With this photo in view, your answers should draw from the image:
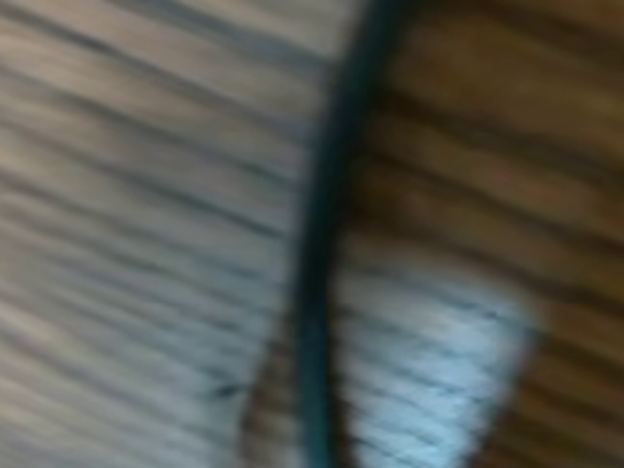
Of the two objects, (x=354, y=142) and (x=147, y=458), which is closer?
(x=354, y=142)

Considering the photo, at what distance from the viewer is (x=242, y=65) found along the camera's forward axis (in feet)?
0.255

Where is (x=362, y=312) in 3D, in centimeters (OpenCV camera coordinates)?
(0.5, 0.8, 8.6)

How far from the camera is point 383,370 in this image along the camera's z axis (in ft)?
0.290

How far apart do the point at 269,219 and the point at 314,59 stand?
0.017 meters

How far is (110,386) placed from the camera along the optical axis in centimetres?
10.0

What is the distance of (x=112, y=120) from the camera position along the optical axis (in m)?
0.084

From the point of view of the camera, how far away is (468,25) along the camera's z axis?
71mm

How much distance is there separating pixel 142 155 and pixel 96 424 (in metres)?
0.037

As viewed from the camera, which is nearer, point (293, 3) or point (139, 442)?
point (293, 3)

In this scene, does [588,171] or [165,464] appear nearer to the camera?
[588,171]

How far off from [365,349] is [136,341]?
0.026 metres

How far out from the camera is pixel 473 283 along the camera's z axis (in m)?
0.081

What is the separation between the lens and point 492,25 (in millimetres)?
70

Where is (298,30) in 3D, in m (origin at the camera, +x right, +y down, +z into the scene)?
(-0.001, -0.017, 0.075)

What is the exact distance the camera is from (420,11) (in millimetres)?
71

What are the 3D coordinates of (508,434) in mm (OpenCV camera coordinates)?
(20, 21, 88)

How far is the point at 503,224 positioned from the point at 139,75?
3.6cm

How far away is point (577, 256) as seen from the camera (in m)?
0.077
